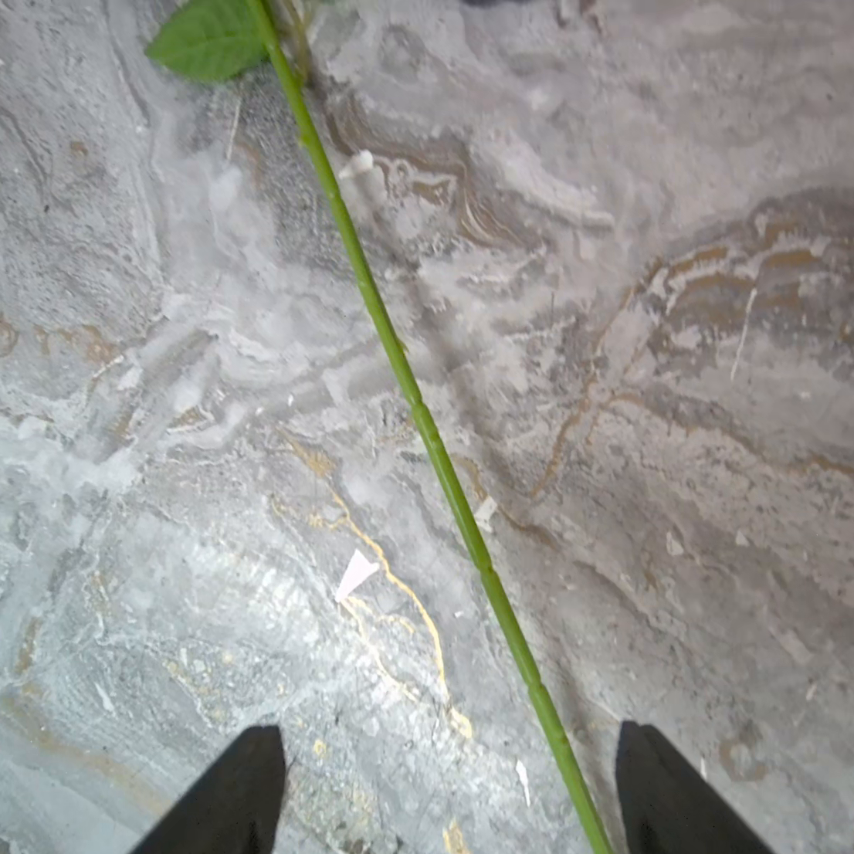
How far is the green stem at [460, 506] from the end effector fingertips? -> Roughly 0.080 m
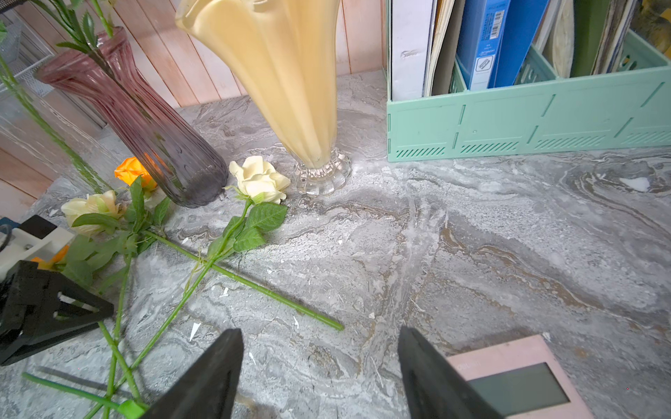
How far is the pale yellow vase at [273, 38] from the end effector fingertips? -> Roughly 0.188 m
